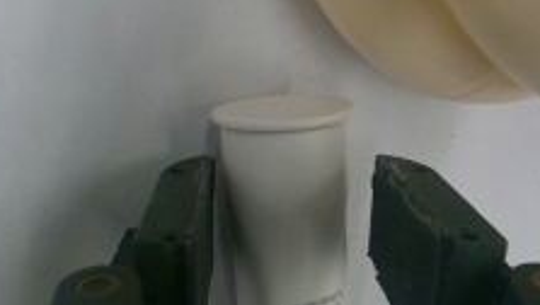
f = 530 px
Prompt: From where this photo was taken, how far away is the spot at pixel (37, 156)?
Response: 3.7 in.

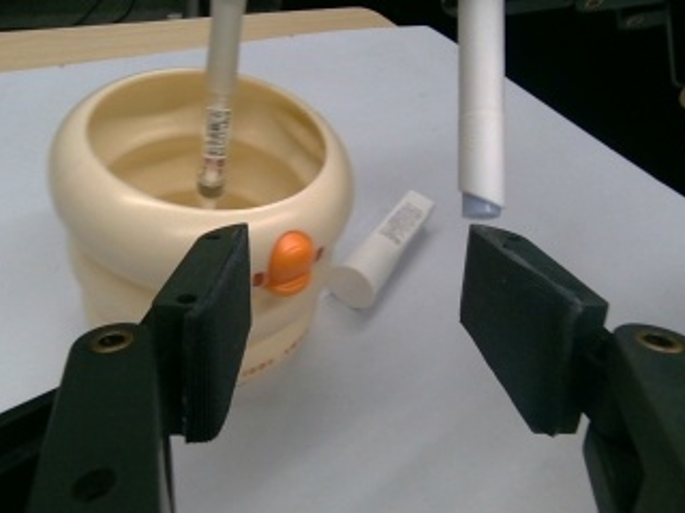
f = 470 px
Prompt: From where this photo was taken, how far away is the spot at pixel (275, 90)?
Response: 7.2 in.

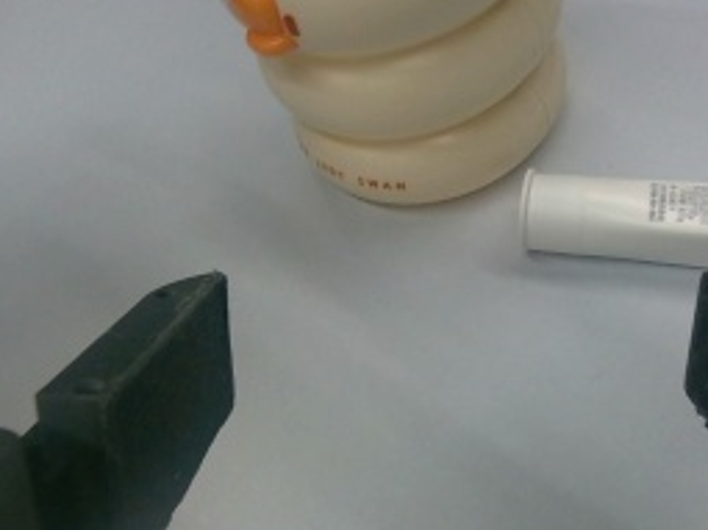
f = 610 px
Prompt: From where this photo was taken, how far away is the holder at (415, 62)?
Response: 6.5 in.

